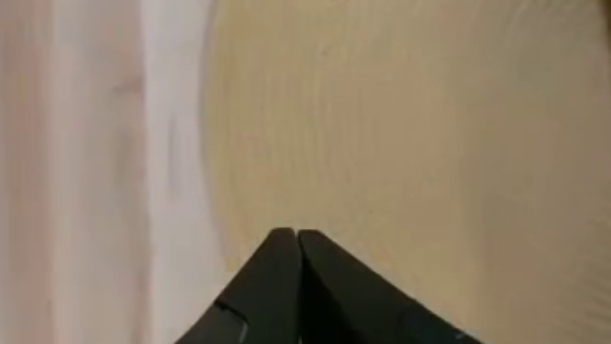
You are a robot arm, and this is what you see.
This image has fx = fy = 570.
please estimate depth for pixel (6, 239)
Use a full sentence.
Pixel (6, 239) sits 0.244m from the camera.

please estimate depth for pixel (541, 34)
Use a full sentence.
Pixel (541, 34) sits 0.242m from the camera.

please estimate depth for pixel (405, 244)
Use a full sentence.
Pixel (405, 244) sits 0.237m from the camera.

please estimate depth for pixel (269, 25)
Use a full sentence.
Pixel (269, 25) sits 0.247m from the camera.

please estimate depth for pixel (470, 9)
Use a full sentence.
Pixel (470, 9) sits 0.244m from the camera.

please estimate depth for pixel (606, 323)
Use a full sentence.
Pixel (606, 323) sits 0.232m from the camera.

